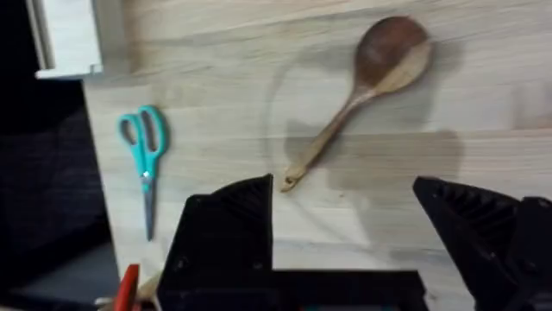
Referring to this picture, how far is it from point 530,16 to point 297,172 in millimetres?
280

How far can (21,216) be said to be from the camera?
6.812 ft

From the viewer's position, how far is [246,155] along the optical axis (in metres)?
0.417

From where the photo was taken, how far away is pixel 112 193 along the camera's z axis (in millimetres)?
496

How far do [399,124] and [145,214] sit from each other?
379 millimetres

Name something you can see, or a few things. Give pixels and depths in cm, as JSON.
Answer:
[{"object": "white tray", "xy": [65, 39], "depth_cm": 40.5}]

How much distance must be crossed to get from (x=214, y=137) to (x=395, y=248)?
0.886 feet

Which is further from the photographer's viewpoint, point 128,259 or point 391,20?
point 128,259

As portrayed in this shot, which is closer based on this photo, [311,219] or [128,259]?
[311,219]

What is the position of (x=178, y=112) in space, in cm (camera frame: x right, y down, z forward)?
(-13.1, -6.3, 43.5)

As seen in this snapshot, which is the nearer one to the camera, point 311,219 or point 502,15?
point 502,15

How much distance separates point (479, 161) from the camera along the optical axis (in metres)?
0.337

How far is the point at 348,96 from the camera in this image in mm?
364

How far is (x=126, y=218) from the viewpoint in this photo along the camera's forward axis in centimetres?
49.8

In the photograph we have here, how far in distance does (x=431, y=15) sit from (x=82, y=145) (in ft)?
6.260

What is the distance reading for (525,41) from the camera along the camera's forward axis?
0.306 metres

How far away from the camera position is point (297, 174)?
38.9cm

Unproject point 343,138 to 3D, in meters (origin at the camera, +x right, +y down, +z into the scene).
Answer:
(0.084, -0.024, 0.375)
